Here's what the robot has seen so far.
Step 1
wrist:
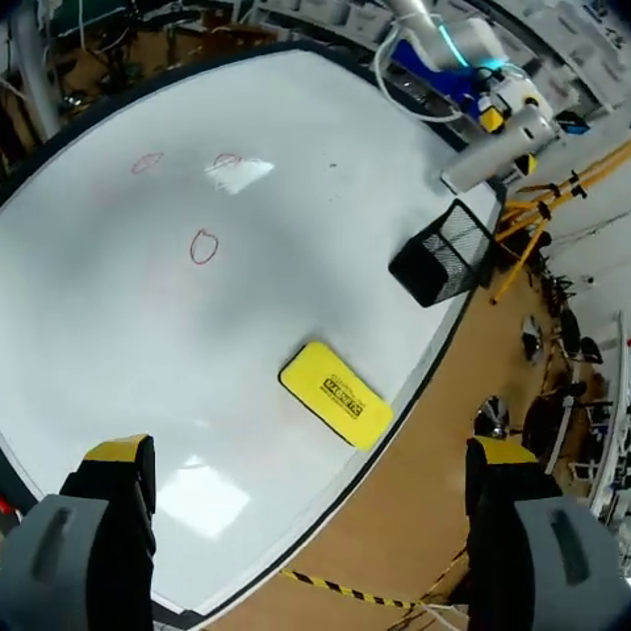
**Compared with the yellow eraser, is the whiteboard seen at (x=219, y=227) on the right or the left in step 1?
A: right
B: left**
B

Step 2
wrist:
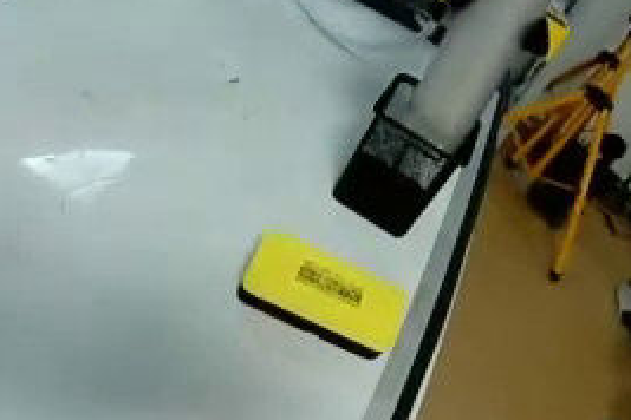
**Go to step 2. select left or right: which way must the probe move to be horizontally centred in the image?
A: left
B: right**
A

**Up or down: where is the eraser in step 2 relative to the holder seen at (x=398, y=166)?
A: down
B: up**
A

